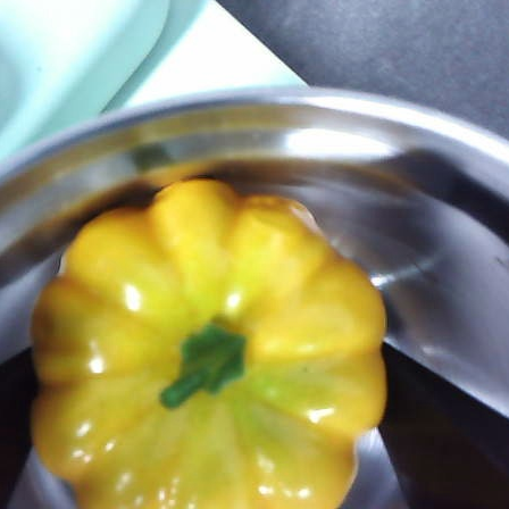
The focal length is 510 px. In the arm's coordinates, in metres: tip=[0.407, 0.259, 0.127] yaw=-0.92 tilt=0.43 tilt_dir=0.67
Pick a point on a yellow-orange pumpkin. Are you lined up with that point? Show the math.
Yellow-orange pumpkin: pixel (208, 349)
Spot straight below the gripper: (210, 357)
Error right in the picture ≈ -0.001 m
Error up in the picture ≈ 0.007 m
Picture right, in the arm's axes = (cos(yaw), sin(yaw)) = (cos(-0.92), sin(-0.92)) = (0.606, -0.796)
Picture up, in the arm's axes = (-sin(yaw), cos(yaw)) = (0.796, 0.606)
Move = error right × picture right + error up × picture up = -0.001 × (0.606, -0.796) + 0.007 × (0.796, 0.606) = (0.005, 0.005) m
New position = tip + move = (0.407, 0.259) + (0.005, 0.005) = (0.412, 0.264) m
Distance to move = √(0.005² + 0.005²) = 0.007 m
Lined up (within 0.02 m)? 0.007 < 0.02, so yes
